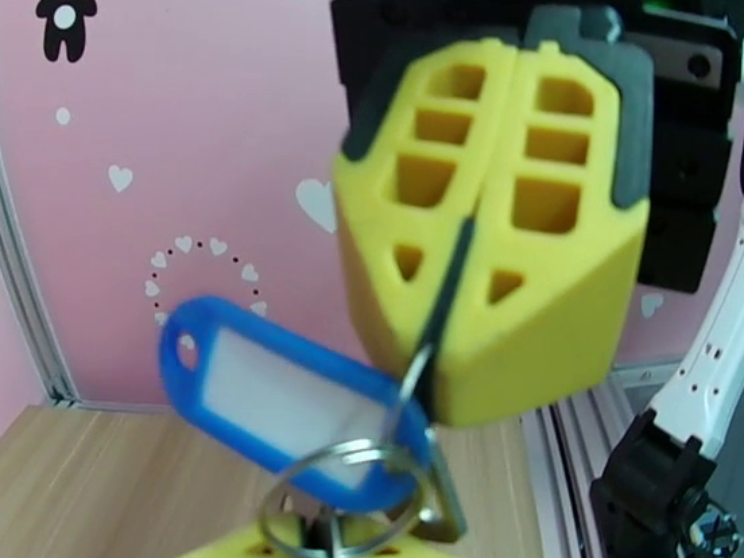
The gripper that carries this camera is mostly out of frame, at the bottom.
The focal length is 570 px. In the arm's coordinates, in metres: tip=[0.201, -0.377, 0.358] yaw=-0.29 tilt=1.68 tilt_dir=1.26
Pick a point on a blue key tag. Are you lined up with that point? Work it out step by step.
Blue key tag: pixel (266, 390)
Spot straight below the gripper: (332, 535)
Offset right in the image ≈ -0.005 m
Offset up in the image ≈ 0.004 m
Image right, in the arm's axes = (cos(yaw), sin(yaw)) = (cos(-0.29), sin(-0.29)) = (0.958, -0.286)
Image up, in the arm's axes = (-sin(yaw), cos(yaw)) = (0.286, 0.958)
Move = offset right × image right + offset up × image up = -0.005 × (0.958, -0.286) + 0.004 × (0.286, 0.958) = (-0.004, 0.005) m
Target = tip + move = (0.201, -0.377) + (-0.004, 0.005) = (0.197, -0.372) m
Length of the move = √((-0.004)² + 0.005²) = 0.006 m
Lined up (within 0.02 m)? 0.006 < 0.02, so yes
